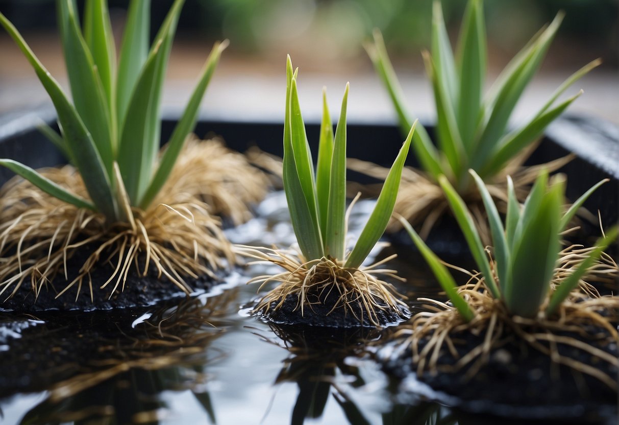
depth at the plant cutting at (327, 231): 59 cm
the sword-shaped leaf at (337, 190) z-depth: 58 cm
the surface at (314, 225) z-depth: 59 cm
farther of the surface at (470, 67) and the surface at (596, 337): the surface at (470, 67)
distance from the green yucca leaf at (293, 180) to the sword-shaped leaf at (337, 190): 3 cm
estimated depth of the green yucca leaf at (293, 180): 58 cm
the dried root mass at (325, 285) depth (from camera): 59 cm
